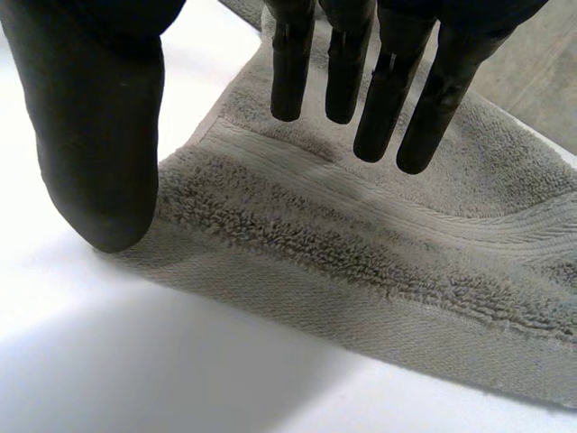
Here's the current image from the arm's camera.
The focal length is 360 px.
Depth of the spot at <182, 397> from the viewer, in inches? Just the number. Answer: 3.6
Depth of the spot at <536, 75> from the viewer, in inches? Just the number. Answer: 24.5
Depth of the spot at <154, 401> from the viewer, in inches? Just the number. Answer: 3.5
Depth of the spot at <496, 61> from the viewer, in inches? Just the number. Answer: 26.1
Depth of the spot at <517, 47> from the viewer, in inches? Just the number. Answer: 25.0
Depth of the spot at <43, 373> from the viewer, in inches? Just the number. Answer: 3.4
